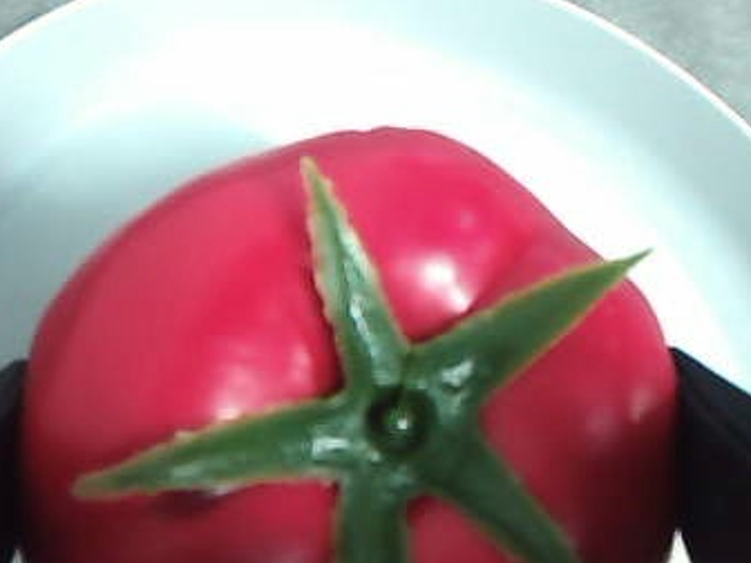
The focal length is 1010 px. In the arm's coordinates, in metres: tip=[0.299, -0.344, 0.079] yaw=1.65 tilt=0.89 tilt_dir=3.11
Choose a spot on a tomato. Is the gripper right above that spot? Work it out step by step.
Tomato: at (347, 432)
Going straight down, the gripper lands at: (360, 383)
Error right in the picture ≈ -0.004 m
Error up in the picture ≈ -0.012 m
Picture right, in the arm's axes = (cos(yaw), sin(yaw)) = (cos(1.65), sin(1.65)) = (-0.079, 0.997)
Picture up, in the arm's axes = (-sin(yaw), cos(yaw)) = (-0.997, -0.079)
Move = error right · picture right + error up · picture up = -0.004 · (-0.079, 0.997) + (-0.012) · (-0.997, -0.079) = (0.012, -0.003) m
Goal = tip + move = (0.299, -0.344) + (0.012, -0.003) = (0.311, -0.347) m
Distance to move = √(0.012² + (-0.003)²) = 0.012 m
Lined up (within 0.02 m)? 0.012 < 0.02, so yes
